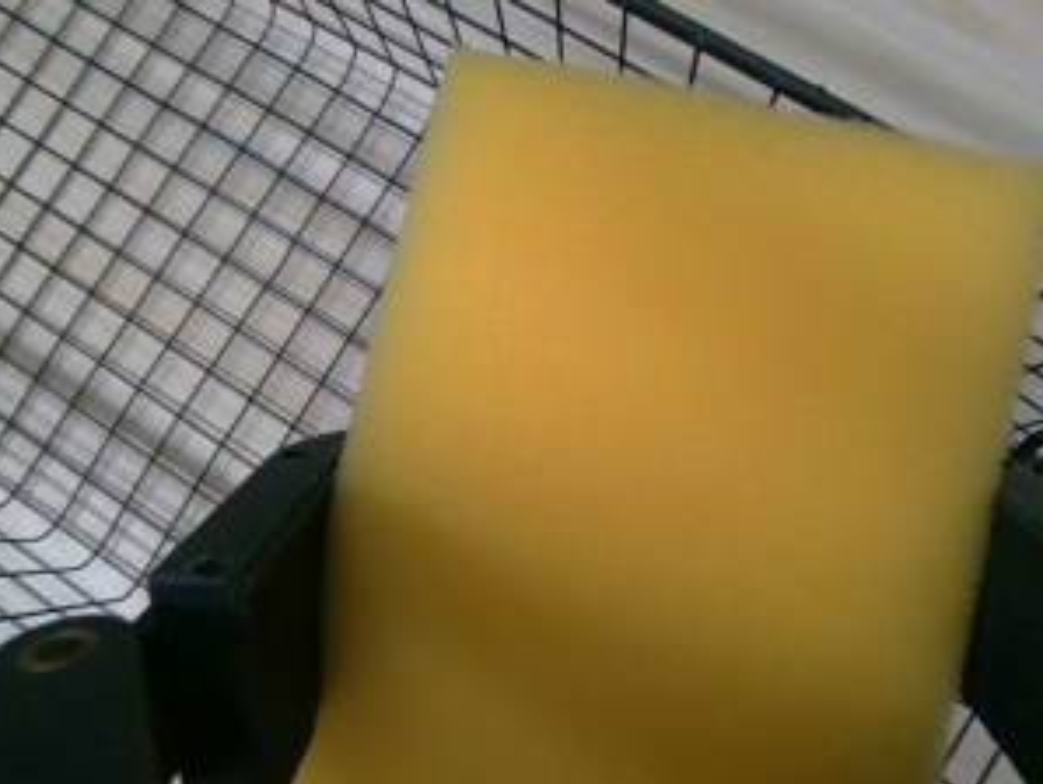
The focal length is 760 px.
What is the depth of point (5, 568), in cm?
18.9
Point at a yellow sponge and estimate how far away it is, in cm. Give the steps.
Pixel: (673, 463)
Endpoints: (351, 435), (978, 563)
Size in the image = √((978 - 351)² + (563 - 435)²) = 640 px
True size ≈ 6.6 cm
Distance from the camera = focal length × true size / size in the image = 760 × 6.6 / 640 = 7.8 cm
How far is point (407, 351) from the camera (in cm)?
7.9
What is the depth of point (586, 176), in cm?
7.7
